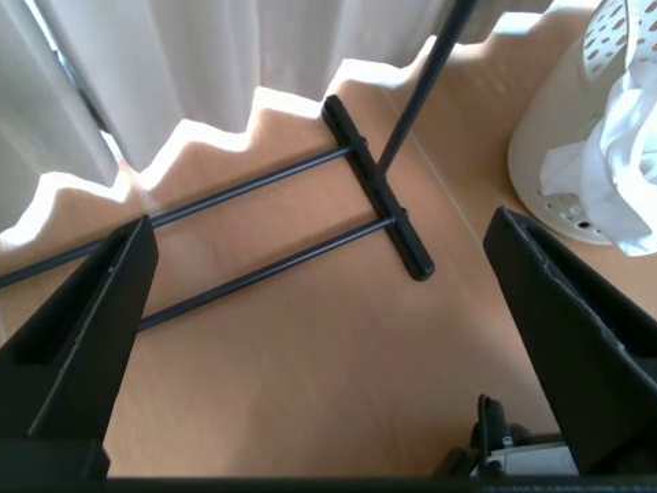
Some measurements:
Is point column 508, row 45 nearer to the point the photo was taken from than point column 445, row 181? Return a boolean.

false

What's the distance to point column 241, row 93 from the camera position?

~77.1 cm

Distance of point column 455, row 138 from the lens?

~95.8 cm

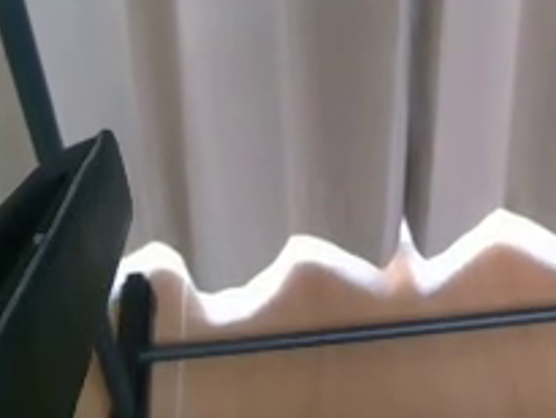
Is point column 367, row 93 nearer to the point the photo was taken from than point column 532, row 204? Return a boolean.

true

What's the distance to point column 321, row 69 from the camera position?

~96.2 cm

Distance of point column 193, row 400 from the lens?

~103.6 cm

